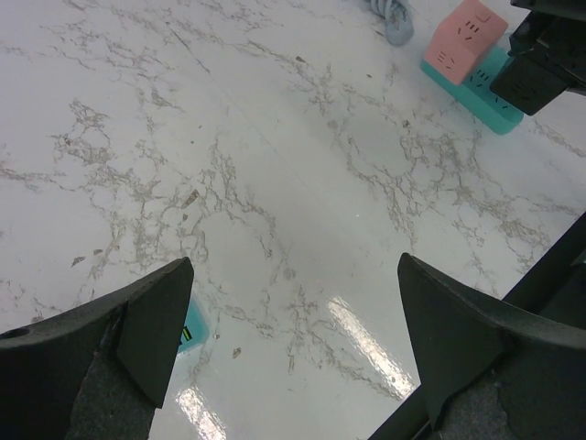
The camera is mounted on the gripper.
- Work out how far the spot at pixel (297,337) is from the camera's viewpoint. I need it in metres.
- ~0.356 metres
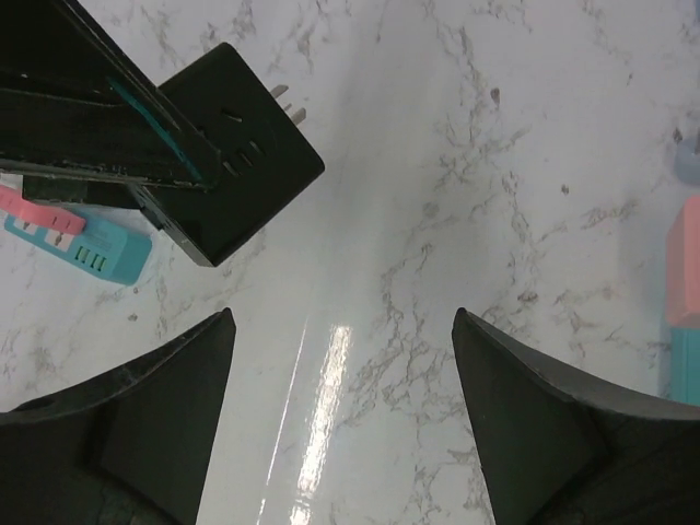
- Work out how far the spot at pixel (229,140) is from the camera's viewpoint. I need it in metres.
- ~0.150 metres
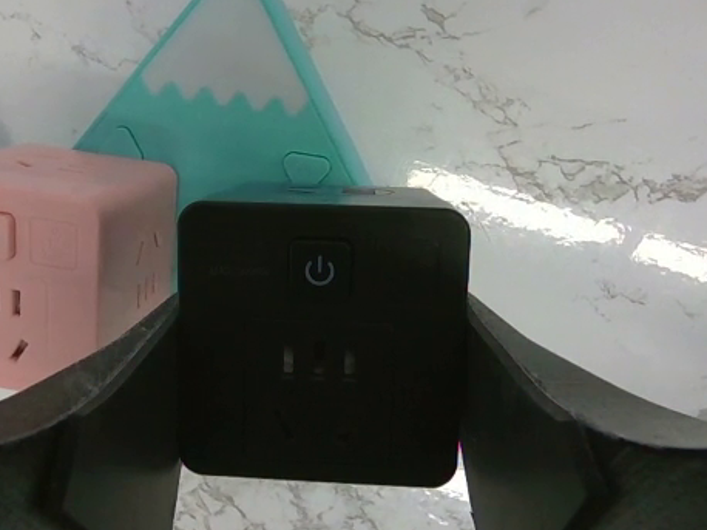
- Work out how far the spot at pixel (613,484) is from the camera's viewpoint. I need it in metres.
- ~0.063 metres
